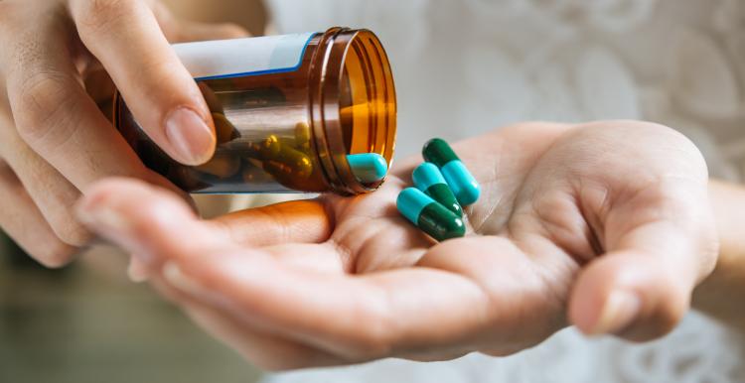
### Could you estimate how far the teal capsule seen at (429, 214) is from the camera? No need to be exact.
~288 millimetres

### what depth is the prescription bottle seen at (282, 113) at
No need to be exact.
~278 millimetres

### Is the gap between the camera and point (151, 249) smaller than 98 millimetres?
No

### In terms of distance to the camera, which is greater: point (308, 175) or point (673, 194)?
Point (308, 175)

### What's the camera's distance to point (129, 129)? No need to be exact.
~295 millimetres

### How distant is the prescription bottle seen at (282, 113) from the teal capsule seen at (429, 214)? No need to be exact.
~49 millimetres

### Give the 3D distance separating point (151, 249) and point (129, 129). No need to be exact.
~94 millimetres

